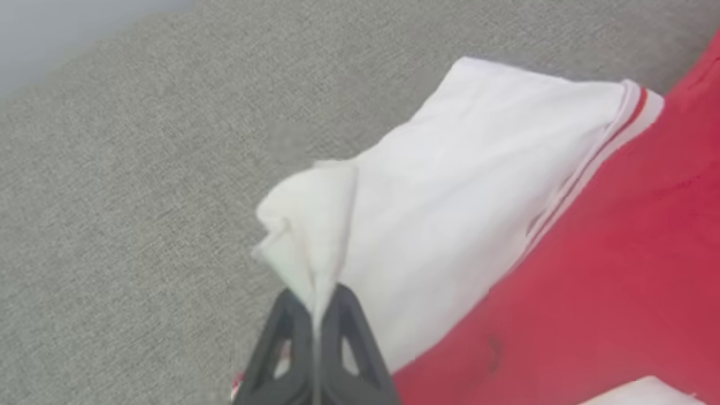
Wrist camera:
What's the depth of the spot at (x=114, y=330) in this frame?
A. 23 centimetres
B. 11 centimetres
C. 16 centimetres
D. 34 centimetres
A.

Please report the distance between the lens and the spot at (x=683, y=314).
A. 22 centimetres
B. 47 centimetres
A.

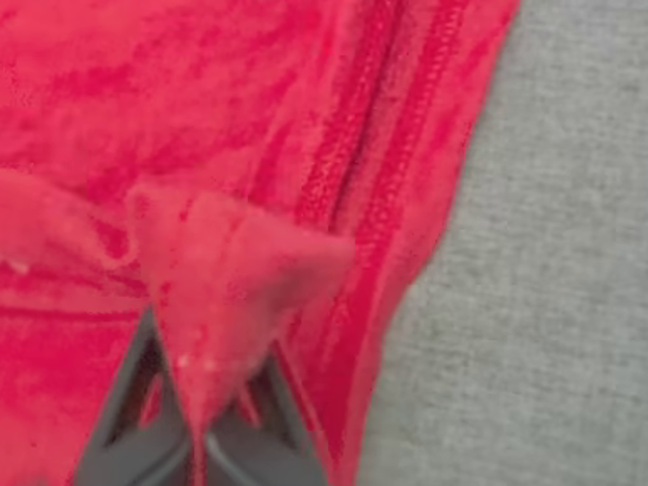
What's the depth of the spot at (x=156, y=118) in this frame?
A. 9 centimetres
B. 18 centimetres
B.

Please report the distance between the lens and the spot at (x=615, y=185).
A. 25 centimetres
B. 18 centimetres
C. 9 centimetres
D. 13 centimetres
B.

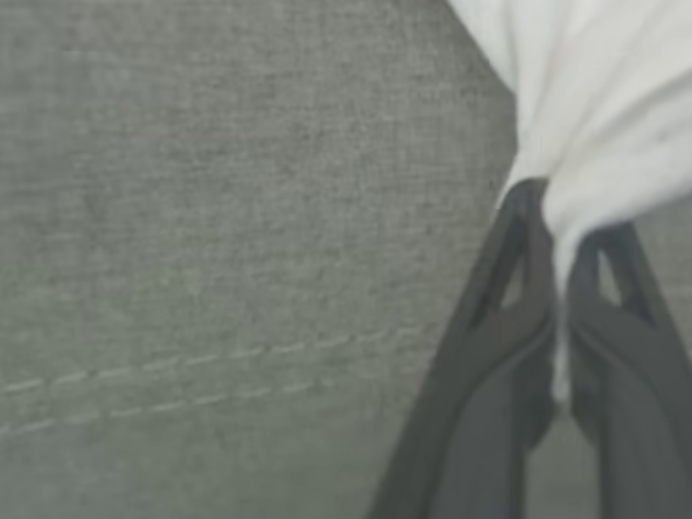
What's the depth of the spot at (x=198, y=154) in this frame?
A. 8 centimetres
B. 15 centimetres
B.

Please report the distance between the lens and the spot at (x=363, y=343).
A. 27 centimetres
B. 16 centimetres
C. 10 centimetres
B.

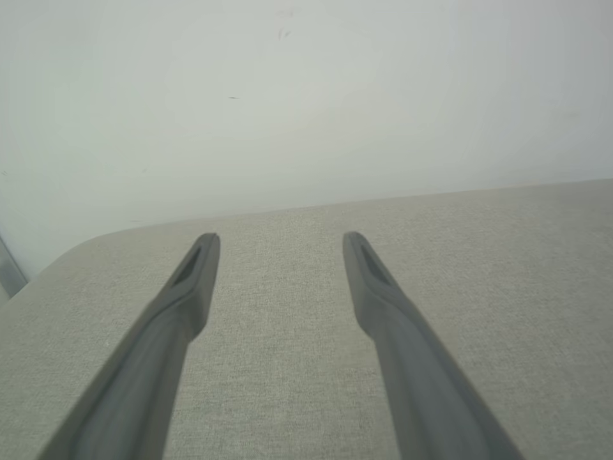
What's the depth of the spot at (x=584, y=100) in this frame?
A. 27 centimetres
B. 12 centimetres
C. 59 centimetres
C.

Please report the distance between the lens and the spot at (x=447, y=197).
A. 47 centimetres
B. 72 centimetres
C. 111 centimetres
A.

